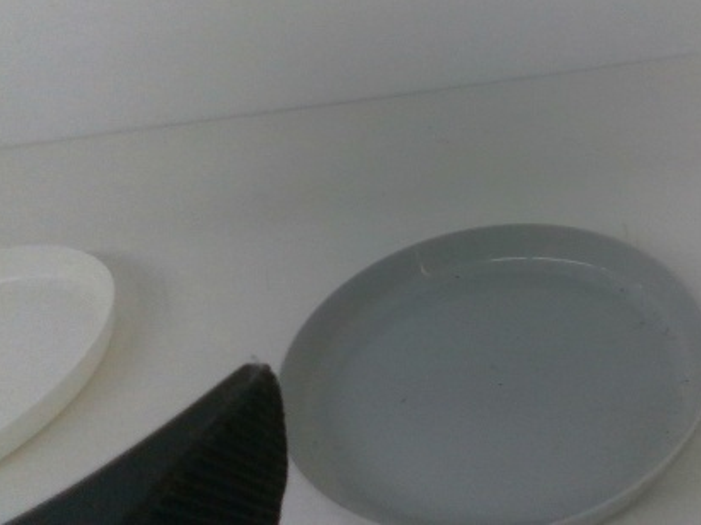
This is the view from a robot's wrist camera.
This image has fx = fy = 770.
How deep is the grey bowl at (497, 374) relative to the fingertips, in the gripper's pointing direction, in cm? ~19.6 cm
